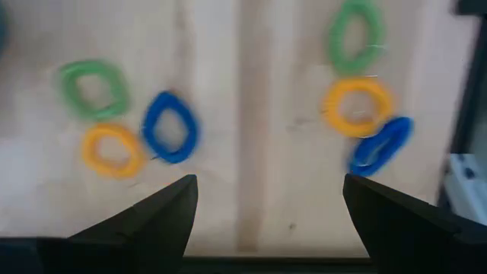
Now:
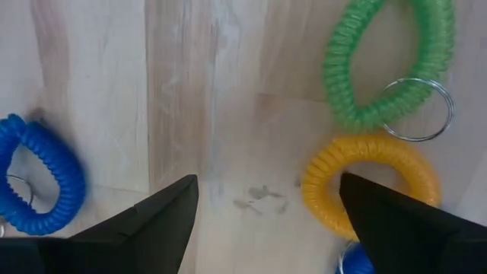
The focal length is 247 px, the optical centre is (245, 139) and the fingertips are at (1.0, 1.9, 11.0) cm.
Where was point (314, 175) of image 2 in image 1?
[328, 106]
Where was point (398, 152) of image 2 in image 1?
[369, 83]
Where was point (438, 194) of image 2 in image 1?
[392, 106]
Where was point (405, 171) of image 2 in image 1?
[374, 93]
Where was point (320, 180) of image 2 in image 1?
[332, 108]
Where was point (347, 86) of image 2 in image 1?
[340, 51]
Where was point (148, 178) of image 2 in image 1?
[235, 121]
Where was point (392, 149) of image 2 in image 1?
[366, 84]
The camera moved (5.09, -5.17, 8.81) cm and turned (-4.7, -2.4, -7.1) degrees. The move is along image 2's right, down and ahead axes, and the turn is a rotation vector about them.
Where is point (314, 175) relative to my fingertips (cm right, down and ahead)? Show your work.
Match in image 1: (328, 106)
Lens distortion: small
With the camera's turn undone = (328, 106) rotated by (4.7, 2.4, 7.1) degrees = (346, 96)
Disparity in y = 96 − 175 = -79 px
Pixels from centre = 96 − 139 = -43 px
Depth = (focal length × move down − pixels from centre × move ahead) / disparity = (247 × (-5.17) − (-43) × 8.81) / (-79) = (-1276.99 − (-378.83)) / (-79) = -898.16 / (-79) = 11.4 cm
Right of the camera = (x − centre x) × depth / focal length = (314 − 245) × 11.4 / 247 = 3.2 cm
Down from the camera = (y − centre y) × depth / focal length = (175 − 139) × 11.4 / 247 = 1.7 cm
From the fingertips = (right, down, depth) − fingertips = (3.2, 1.7, 11.4) − (1.0, 1.9, 11.0) = (2.2, -0.2, 0.4) cm
Between the fingers? maybe
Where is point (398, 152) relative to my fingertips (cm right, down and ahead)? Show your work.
Match in image 1: (369, 83)
Lens distortion: small
With the camera's turn undone = (369, 83) rotated by (4.7, 2.4, 7.1) degrees = (392, 77)
Disparity in y = 77 − 152 = -75 px
Pixels from centre = 77 − 139 = -62 px
Depth = (focal length × move down − pixels from centre × move ahead) / disparity = (247 × (-5.17) − (-62) × 8.81) / (-75) = (-1276.99 − (-546.22)) / (-75) = -730.77 / (-75) = 9.7 cm
Right of the camera = (x − centre x) × depth / focal length = (398 − 245) × 9.7 / 247 = 6.0 cm
Down from the camera = (y − centre y) × depth / focal length = (152 − 139) × 9.7 / 247 = 0.5 cm
From the fingertips = (right, down, depth) − fingertips = (6.0, 0.5, 9.7) − (1.0, 1.9, 11.0) = (5.0, -1.4, -1.3) cm
Between the fingers? no
